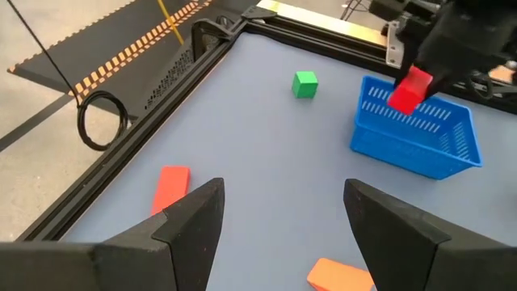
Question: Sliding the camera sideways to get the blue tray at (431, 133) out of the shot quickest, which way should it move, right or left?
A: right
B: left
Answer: B: left

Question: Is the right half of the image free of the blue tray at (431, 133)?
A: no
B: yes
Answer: A: no

